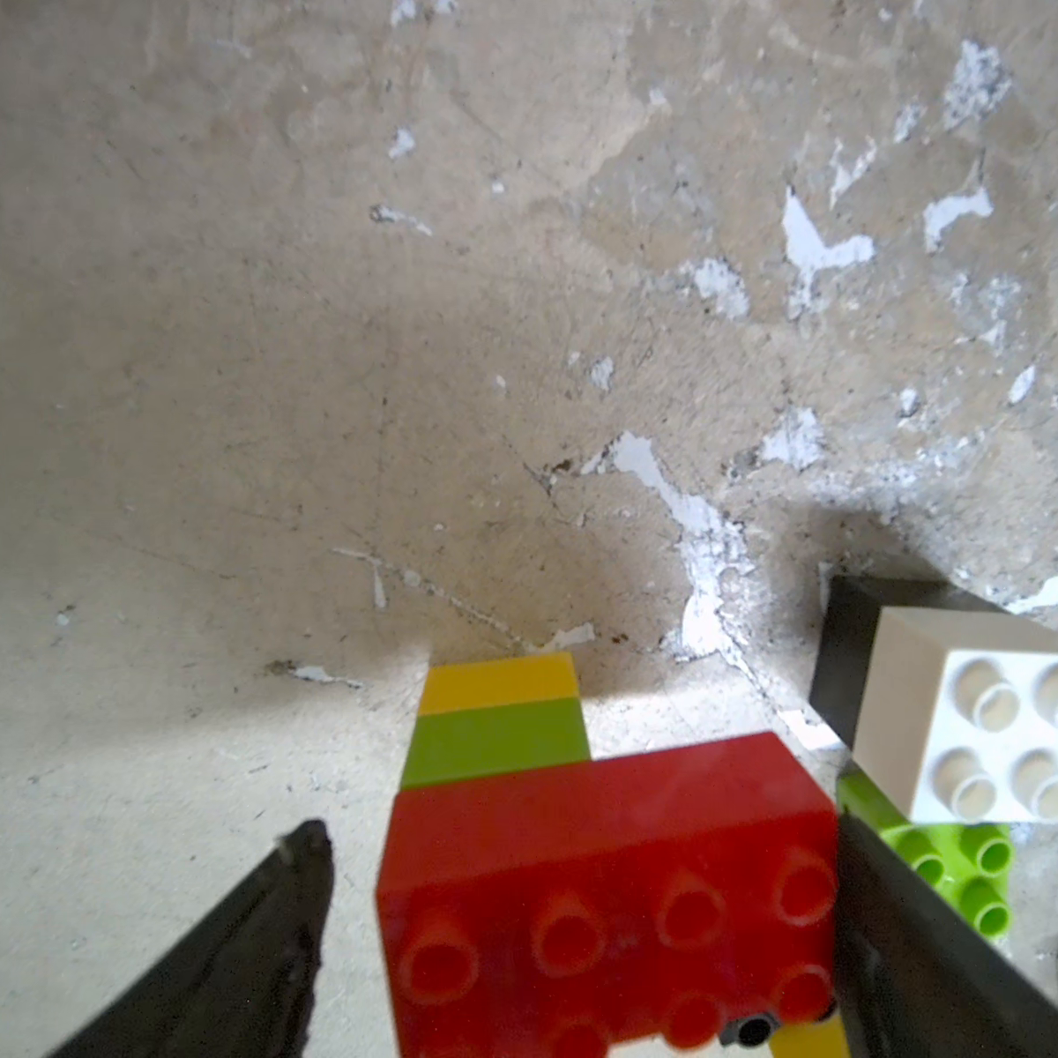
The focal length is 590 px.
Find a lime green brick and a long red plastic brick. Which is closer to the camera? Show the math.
Lime green brick: at (467, 743), depth: about 10.2 cm
Long red plastic brick: at (603, 901), depth: about 7.6 cm
Comparison: 7.6 < 10.2
Closer to the camera: long red plastic brick
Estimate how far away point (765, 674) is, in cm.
14.2
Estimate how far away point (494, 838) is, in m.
0.080
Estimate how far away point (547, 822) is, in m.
0.082
